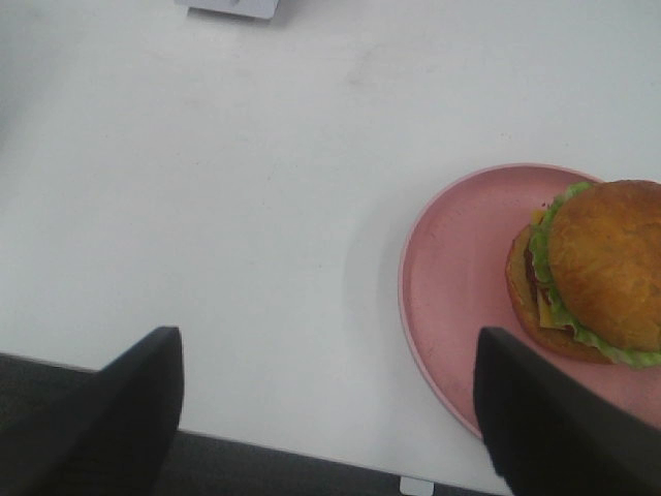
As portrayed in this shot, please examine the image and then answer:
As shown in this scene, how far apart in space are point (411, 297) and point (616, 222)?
138mm

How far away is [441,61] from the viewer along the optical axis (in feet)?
1.56

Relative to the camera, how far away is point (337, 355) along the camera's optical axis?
0.34 m

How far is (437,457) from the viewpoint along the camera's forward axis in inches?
12.37

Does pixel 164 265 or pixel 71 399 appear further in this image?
pixel 164 265

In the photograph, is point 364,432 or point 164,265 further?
point 164,265

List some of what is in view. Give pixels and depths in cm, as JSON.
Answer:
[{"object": "pink plate", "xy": [455, 280], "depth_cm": 37.0}, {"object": "burger", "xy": [595, 273], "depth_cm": 32.5}]

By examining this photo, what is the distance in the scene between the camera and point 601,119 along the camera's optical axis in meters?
0.45

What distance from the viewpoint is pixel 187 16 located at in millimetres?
496

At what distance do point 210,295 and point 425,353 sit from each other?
15.3 cm

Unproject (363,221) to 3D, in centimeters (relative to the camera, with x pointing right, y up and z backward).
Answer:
(2.5, 0.5, -39.4)

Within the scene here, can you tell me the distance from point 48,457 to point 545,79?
494 millimetres

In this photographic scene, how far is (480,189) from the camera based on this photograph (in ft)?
1.29

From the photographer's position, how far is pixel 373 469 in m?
0.31

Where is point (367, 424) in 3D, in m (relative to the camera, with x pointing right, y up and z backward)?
(0.023, -0.122, -0.323)

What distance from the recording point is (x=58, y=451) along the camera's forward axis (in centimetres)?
6.8

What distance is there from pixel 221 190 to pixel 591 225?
0.867 feet

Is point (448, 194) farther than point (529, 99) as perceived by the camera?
No
